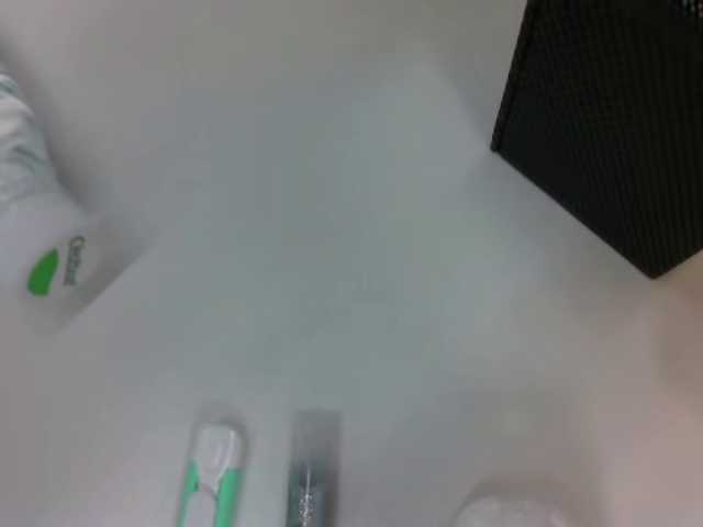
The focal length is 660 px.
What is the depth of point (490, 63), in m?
0.24
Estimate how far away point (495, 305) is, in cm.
22.1
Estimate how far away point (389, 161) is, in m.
0.24
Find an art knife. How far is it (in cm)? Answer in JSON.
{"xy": [210, 474], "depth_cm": 21.3}
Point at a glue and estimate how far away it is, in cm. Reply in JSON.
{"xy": [312, 474], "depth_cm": 20.8}
